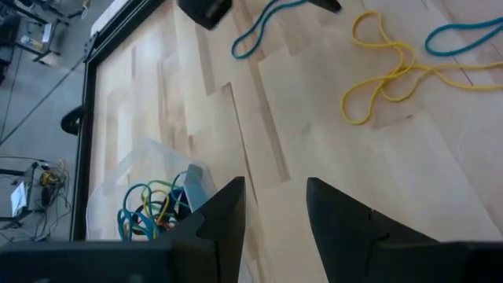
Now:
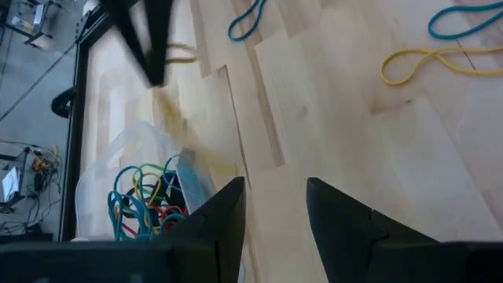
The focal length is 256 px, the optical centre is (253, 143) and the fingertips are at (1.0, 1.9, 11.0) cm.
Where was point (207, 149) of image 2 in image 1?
[213, 165]
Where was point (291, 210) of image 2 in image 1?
[297, 224]
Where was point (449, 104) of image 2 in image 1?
[449, 119]
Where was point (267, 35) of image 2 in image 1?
[270, 53]
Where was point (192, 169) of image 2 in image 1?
[199, 185]
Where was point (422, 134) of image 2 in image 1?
[424, 149]
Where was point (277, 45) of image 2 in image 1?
[280, 63]
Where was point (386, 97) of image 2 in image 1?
[388, 112]
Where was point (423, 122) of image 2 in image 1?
[424, 136]
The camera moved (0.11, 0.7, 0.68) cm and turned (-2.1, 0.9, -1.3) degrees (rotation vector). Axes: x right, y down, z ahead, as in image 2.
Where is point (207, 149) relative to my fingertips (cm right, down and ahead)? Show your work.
Same point in image 1: (213, 165)
Lens distortion: small
Corrected for the turn = (213, 165) rotated by (2.1, -0.9, 1.3) degrees = (209, 155)
Disparity in y = 155 - 149 = 6 px, too small to triangulate
Depth ≈ 31.3 cm
Right of the camera = (x - centre x) · depth / focal length = (207 - 253) · 31.3 / 256 = -5.6 cm
Down from the camera = (y - centre y) · depth / focal length = (149 - 143) · 31.3 / 256 = 0.7 cm
Offset = (right, down, depth) - fingertips = (-5.6, 0.7, 31.3) - (1.0, 1.9, 11.0) = (-6.6, -1.2, 20.3) cm
If I closed now, would that point be between the fingertips? no
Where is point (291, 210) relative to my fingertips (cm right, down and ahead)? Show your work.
Same point in image 1: (297, 224)
Lens distortion: small
Corrected for the turn = (297, 224) rotated by (2.1, -0.9, 1.3) degrees = (291, 215)
Disparity in y = 215 - 210 = 5 px, too small to triangulate
Depth ≈ 23.8 cm
Right of the camera = (x - centre x) · depth / focal length = (291 - 253) · 23.8 / 256 = 3.5 cm
Down from the camera = (y - centre y) · depth / focal length = (210 - 143) · 23.8 / 256 = 6.2 cm
Offset = (right, down, depth) - fingertips = (3.5, 6.2, 23.8) - (1.0, 1.9, 11.0) = (2.5, 4.3, 12.8) cm
If I closed now, would that point be between the fingertips? no
